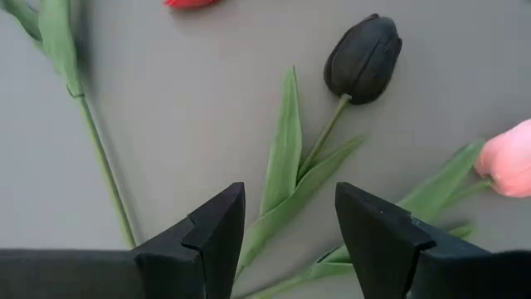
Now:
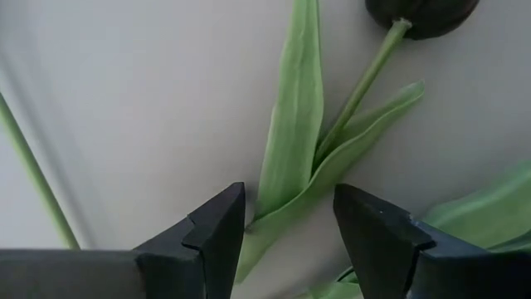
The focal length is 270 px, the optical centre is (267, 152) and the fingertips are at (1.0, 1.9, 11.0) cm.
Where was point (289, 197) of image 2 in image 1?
[281, 199]
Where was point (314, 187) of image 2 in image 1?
[297, 194]
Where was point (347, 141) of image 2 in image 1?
[318, 164]
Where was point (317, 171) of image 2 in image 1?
[299, 183]
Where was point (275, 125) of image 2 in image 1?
[273, 153]
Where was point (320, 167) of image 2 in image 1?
[301, 180]
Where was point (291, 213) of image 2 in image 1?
[283, 212]
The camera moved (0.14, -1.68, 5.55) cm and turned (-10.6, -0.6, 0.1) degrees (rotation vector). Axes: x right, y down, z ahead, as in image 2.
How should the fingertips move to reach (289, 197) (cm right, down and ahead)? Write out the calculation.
Same point in image 1: (281, 199)
Lens distortion: small
Without the rotation = (281, 199) rotated by (10.6, 0.6, -0.1) degrees = (284, 149)
Shift in y = 149 - 197 = -48 px
Pixels from centre = 149 - 152 = -3 px
Depth = (focal length * move down - pixels from centre * move ahead) / shift = (270 * (-1.68) - (-3) * 5.55) / (-48) = (-453.6 - (-16.65)) / (-48) = -436.95 / (-48) = 9.1 cm
Right of the camera = (x - centre x) * depth / focal length = (289 - 267) * 9.1 / 270 = 0.7 cm
Down from the camera = (y - centre y) * depth / focal length = (197 - 152) * 9.1 / 270 = 1.5 cm
Offset = (right, down, depth) - fingertips = (0.7, 1.5, 9.1) - (1.0, 1.9, 11.0) = (-0.3, -0.4, -1.9) cm
Is that point where the fingertips would close? yes
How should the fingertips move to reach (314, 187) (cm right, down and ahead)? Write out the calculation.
Same point in image 1: (297, 194)
Lens distortion: small
Without the rotation = (297, 194) rotated by (10.6, 0.6, -0.1) degrees = (300, 144)
Shift in y = 144 - 187 = -43 px
Pixels from centre = 144 - 152 = -8 px
Depth = (focal length * move down - pixels from centre * move ahead) / shift = (270 * (-1.68) - (-8) * 5.55) / (-43) = (-453.6 - (-44.4)) / (-43) = -409.2 / (-43) = 9.5 cm
Right of the camera = (x - centre x) * depth / focal length = (314 - 267) * 9.5 / 270 = 1.7 cm
Down from the camera = (y - centre y) * depth / focal length = (187 - 152) * 9.5 / 270 = 1.2 cm
Offset = (right, down, depth) - fingertips = (1.7, 1.2, 9.5) - (1.0, 1.9, 11.0) = (0.7, -0.7, -1.5) cm
Is that point where the fingertips would close? maybe
